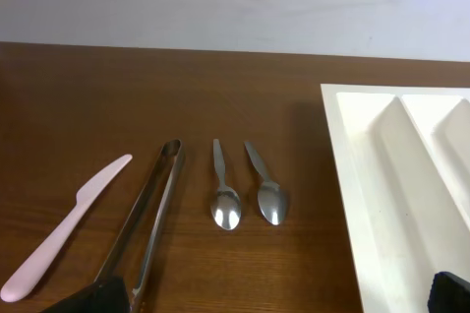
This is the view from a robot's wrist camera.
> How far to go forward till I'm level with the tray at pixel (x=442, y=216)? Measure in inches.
6.1 inches
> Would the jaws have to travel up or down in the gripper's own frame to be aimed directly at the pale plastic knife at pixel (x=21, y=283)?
Down
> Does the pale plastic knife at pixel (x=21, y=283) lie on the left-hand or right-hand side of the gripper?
Left
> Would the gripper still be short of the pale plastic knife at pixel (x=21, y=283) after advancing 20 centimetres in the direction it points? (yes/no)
No
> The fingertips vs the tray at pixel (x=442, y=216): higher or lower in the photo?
Lower
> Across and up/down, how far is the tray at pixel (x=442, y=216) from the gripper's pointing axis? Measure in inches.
5.3 inches to the right / 2.9 inches down
